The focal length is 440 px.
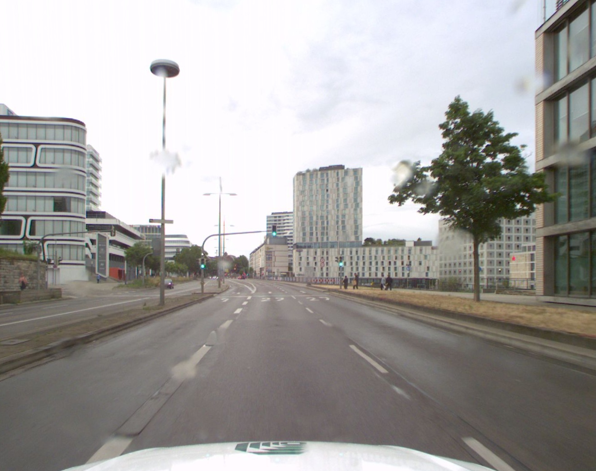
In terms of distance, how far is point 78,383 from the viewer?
628 cm

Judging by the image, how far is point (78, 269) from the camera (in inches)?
2503

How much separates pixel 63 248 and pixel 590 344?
2666 inches

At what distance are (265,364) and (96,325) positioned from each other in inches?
285

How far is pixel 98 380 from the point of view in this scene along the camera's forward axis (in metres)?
6.55

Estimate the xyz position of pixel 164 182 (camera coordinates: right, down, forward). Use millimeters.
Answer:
(-6914, -2616, 22210)

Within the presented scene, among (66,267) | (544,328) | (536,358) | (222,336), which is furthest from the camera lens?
(66,267)

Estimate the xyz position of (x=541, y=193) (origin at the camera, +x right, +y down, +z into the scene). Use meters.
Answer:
(10.69, -1.73, 20.68)

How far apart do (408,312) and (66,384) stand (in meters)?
12.9

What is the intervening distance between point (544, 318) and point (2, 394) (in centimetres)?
1131

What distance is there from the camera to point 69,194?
2500 inches

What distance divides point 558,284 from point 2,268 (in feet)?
124

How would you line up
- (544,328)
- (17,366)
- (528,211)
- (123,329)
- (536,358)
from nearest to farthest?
(17,366) < (536,358) < (544,328) < (123,329) < (528,211)

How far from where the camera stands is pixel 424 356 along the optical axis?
848 cm

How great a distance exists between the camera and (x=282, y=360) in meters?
8.05

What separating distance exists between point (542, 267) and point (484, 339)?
1646 centimetres

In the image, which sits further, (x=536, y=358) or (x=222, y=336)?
(x=222, y=336)

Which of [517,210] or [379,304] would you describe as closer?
[379,304]

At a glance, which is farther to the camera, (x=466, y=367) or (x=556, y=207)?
(x=556, y=207)

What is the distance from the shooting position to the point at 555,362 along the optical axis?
7770 mm

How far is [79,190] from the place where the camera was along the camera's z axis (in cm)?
6495

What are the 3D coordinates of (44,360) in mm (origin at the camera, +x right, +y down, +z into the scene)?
(-5002, 2428, 8053)

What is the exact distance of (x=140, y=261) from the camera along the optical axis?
63.6 metres
